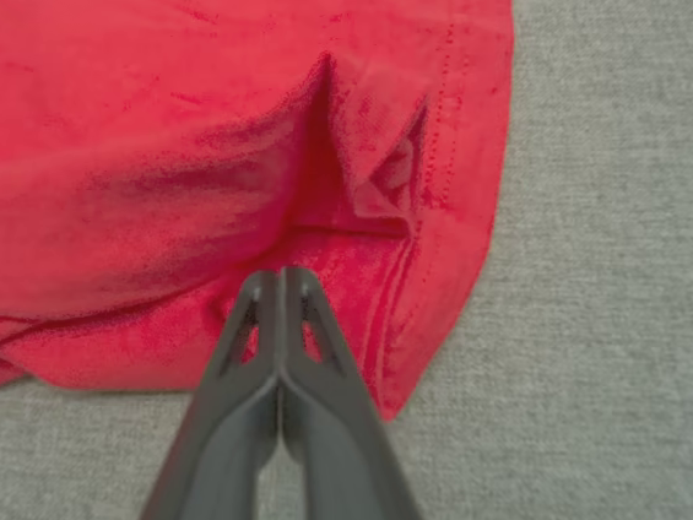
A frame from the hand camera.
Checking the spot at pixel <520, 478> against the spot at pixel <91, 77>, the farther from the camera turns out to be the spot at pixel <91, 77>.
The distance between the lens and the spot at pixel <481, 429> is 13.1 cm.
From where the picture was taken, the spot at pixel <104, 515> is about 12.4 cm away.
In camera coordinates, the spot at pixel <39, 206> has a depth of 12.2 cm.
